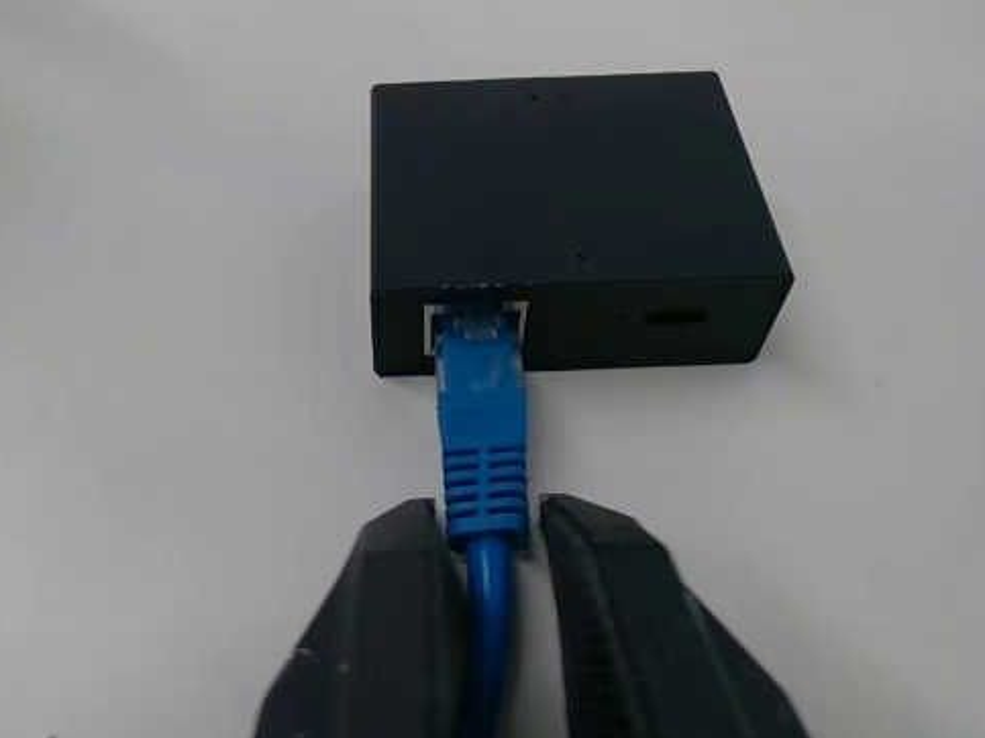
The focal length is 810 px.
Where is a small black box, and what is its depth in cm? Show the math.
Location: (596, 202)
Edges: (372, 230), (769, 215)
Size in the image = √((769 - 372)² + (230 - 215)²) = 397 px
Actual size ≈ 5.8 cm
Distance from the camera = focal length · actual size / size in the image = 810 · 5.8 / 397 = 11.8 cm
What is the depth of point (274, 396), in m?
0.128
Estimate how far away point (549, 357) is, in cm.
12.5
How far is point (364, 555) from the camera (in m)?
0.078
